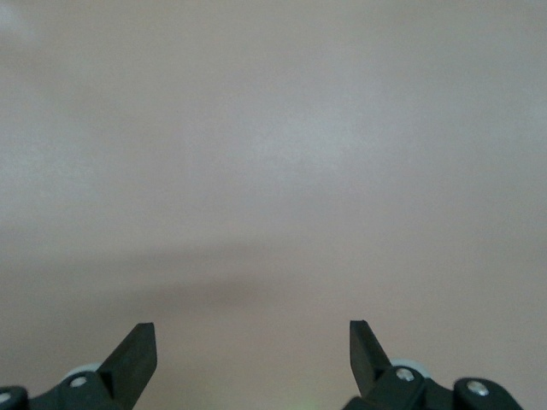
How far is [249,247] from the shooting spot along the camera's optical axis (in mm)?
663

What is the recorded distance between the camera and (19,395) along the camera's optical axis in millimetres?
95

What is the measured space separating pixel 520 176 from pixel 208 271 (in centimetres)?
65.9

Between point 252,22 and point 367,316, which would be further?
point 367,316

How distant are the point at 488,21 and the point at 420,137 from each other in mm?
258

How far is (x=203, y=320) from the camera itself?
0.67 meters

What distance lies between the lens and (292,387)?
0.69 meters

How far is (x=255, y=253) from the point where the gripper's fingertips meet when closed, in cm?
50.2

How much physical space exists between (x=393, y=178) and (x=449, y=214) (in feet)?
0.45

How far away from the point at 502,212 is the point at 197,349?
2.245ft

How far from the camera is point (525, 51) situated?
2.120 feet

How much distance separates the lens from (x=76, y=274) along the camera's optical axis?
0.66 metres

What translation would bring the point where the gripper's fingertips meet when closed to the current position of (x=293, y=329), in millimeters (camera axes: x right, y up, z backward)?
(48, -193, -515)

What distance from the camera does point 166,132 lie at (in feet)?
2.10

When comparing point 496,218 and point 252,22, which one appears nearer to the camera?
point 252,22

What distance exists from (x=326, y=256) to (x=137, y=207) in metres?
0.39

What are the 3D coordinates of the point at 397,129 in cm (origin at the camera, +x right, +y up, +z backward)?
(24.2, 15.2, -65.2)

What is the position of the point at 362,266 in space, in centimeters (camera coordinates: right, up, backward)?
(17.7, -12.2, -67.2)

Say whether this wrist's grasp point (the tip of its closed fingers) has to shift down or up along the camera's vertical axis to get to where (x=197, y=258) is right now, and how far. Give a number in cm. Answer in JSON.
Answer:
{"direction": "down", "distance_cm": 4.4}

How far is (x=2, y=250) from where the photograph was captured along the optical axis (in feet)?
2.13

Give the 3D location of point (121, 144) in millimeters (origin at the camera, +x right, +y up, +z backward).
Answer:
(-300, 120, -641)

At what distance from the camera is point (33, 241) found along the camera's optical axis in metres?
0.65

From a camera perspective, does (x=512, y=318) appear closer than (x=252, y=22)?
No

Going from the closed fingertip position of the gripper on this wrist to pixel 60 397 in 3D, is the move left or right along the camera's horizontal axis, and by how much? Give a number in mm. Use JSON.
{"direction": "left", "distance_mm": 54}

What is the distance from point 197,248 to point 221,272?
0.230ft
